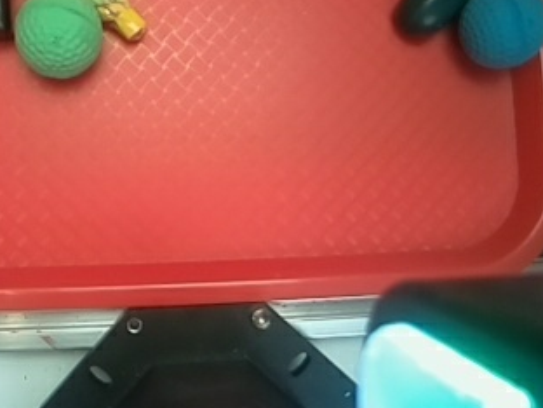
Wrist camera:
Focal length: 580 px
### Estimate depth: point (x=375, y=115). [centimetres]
about 30.4 cm

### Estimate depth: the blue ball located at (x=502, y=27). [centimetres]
about 28.8 cm

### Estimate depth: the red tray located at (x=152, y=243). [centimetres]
about 27.9 cm

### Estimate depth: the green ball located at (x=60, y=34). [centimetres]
about 23.6 cm

